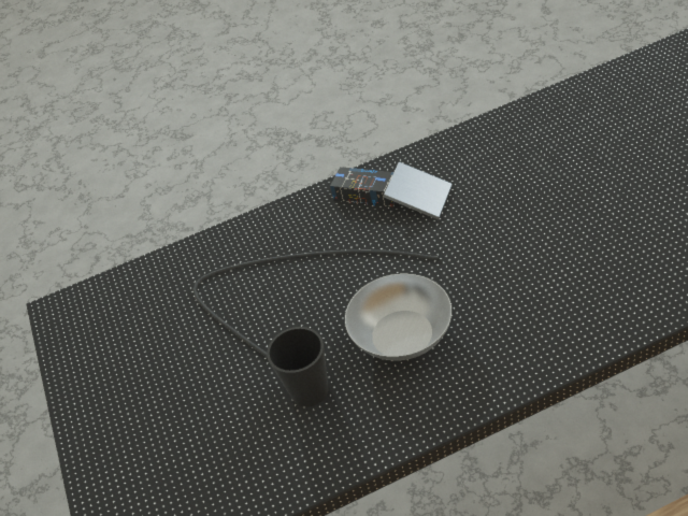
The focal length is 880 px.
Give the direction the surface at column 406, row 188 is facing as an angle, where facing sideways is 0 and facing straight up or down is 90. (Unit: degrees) 67
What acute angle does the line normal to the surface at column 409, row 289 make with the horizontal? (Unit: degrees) 35
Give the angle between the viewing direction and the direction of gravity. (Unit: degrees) 45
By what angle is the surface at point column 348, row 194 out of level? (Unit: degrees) 89
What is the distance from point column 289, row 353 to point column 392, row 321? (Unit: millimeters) 149
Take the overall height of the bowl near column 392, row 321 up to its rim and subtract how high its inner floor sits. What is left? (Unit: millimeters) 41
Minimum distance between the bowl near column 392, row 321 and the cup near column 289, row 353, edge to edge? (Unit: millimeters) 42
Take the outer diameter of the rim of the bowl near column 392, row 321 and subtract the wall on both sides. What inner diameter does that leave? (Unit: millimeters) 133
